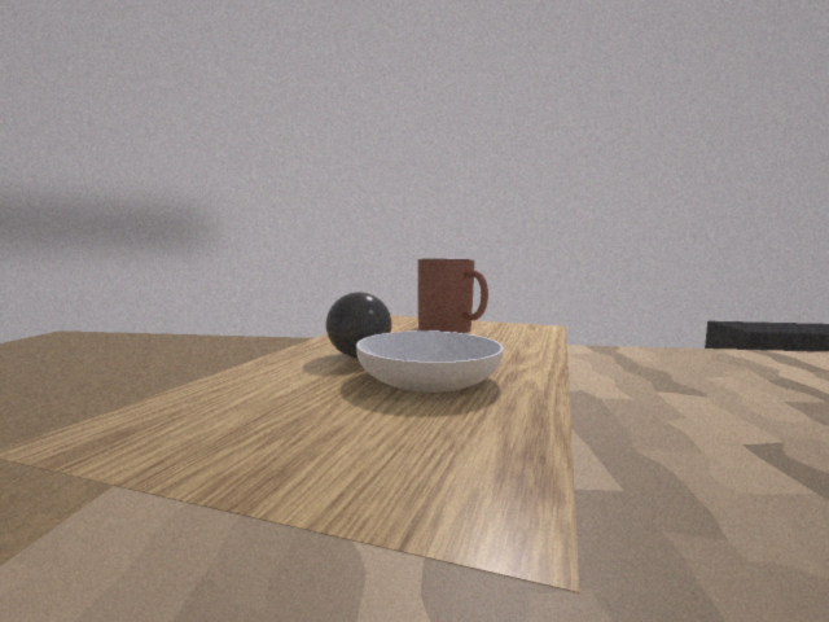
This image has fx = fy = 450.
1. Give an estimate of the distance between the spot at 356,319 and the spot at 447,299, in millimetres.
200
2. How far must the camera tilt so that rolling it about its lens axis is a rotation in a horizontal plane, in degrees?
82
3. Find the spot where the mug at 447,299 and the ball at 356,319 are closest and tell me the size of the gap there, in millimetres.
131
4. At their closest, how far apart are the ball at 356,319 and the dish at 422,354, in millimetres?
8
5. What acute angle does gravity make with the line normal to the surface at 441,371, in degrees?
80
